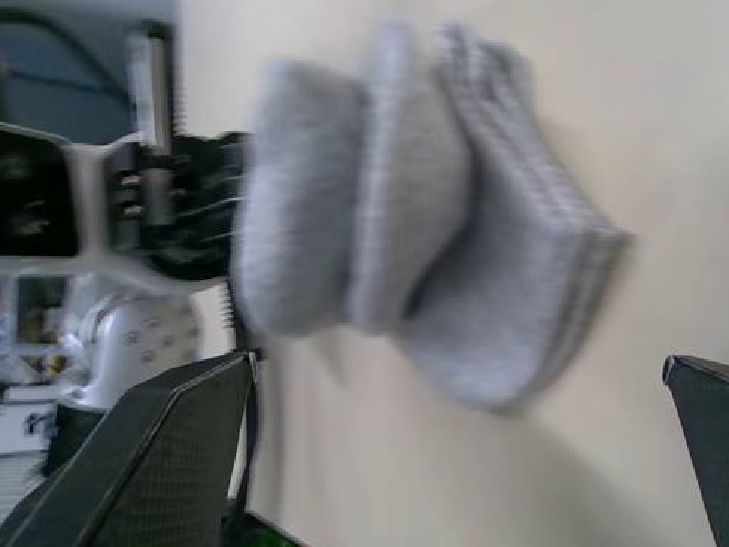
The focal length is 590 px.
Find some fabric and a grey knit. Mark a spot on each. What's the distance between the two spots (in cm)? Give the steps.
Fabric: pixel (391, 216), depth: about 13.6 cm
Grey knit: pixel (295, 216), depth: about 13.6 cm
Difference in the image plane: about 2.2 cm
Depth difference = 13.6 - 13.6 = 0.0 cm
Total distance = sqrt(difference in the image plane^2 + depth difference^2) = sqrt(2.2^2 + 0.0^2) = 2.2 cm
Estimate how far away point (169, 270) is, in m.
0.225
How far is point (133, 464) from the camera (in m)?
0.061
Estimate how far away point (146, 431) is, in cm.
6.5
